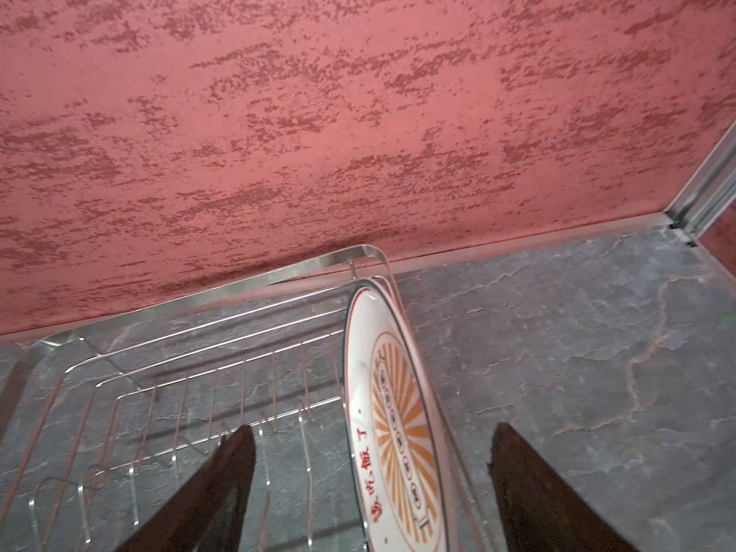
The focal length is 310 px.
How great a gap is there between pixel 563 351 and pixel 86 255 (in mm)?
514

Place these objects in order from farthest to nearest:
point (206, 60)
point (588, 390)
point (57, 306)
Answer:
point (57, 306) > point (588, 390) > point (206, 60)

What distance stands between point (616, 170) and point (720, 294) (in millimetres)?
154

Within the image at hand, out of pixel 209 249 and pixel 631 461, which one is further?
pixel 209 249

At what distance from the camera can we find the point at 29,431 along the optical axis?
13.03 inches

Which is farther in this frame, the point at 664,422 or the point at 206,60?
the point at 664,422

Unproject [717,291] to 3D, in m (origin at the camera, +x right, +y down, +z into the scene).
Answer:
(0.357, 0.015, 0.315)

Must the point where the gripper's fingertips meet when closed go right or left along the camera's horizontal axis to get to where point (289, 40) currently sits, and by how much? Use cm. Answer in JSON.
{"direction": "left", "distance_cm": 5.6}

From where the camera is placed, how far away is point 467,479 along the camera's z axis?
249mm

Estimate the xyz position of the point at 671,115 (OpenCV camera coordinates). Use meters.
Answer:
(0.302, -0.149, 0.305)

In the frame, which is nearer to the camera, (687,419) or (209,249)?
(687,419)

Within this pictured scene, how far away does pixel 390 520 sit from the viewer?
18.6 centimetres

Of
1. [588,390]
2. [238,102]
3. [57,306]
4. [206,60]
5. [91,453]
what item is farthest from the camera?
[57,306]

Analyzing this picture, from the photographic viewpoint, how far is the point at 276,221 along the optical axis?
33.7 centimetres

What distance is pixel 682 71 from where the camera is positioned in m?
0.273

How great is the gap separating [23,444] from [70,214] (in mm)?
230

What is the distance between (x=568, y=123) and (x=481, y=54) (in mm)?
120

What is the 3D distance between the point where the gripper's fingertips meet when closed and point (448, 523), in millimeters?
49

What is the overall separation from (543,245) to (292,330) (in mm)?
315

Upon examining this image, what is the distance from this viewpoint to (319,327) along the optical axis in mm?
355

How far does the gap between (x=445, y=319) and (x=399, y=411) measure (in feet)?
0.562

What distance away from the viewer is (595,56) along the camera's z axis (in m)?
0.252

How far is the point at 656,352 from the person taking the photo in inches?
11.42

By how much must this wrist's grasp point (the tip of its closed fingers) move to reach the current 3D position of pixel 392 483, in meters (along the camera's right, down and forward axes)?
(0.014, 0.067, 0.092)

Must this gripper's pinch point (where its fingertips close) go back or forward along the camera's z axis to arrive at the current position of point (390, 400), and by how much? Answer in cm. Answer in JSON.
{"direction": "forward", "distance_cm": 10.2}

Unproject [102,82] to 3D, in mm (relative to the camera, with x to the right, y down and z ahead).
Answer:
(-191, -130, 220)

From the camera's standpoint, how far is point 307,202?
1.060 ft
